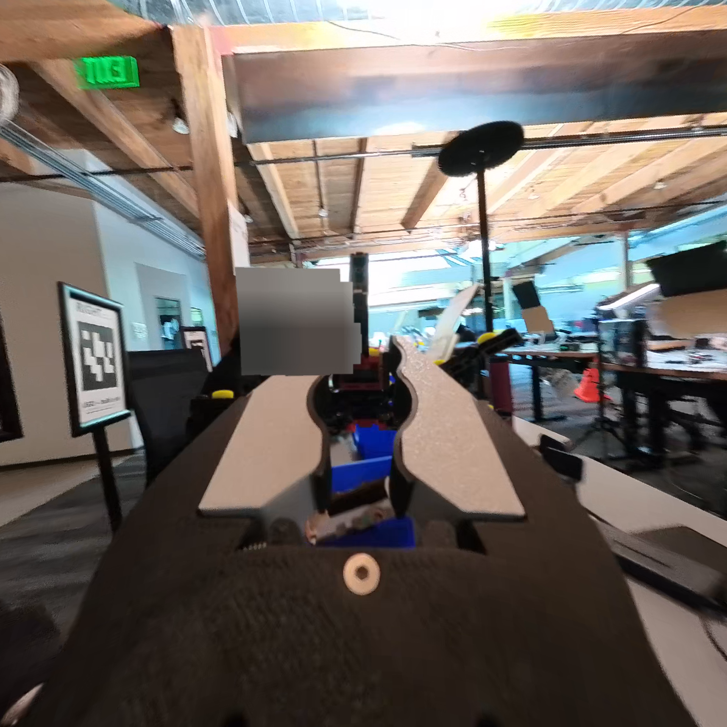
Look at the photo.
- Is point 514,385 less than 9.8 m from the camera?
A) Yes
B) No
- A) Yes
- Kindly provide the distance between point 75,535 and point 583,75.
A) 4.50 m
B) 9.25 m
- A) 4.50 m
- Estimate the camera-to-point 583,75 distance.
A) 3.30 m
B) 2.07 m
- B) 2.07 m
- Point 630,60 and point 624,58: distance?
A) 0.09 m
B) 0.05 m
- B) 0.05 m
